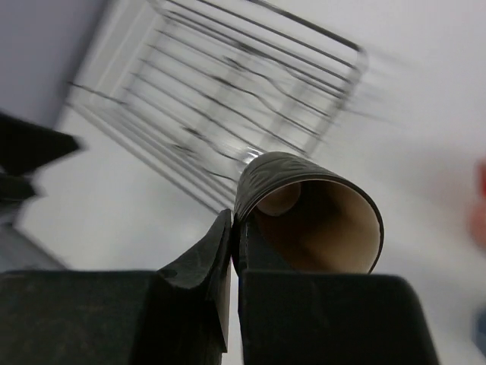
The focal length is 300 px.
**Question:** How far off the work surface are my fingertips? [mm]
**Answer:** 301 millimetres

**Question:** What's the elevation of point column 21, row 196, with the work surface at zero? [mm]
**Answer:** 317 millimetres

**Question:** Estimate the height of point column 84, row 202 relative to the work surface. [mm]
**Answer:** 0 millimetres

